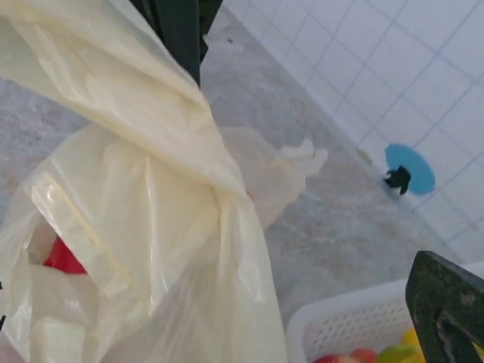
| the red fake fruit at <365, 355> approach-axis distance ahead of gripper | 19 centimetres |
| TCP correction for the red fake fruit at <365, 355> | 16 centimetres to the right / 29 centimetres down |
